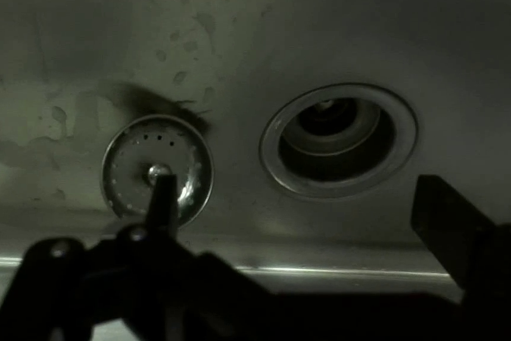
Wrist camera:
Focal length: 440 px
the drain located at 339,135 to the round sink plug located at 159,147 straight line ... 14.0 cm
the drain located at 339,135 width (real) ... 11.4 cm
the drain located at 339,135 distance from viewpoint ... 34.1 cm
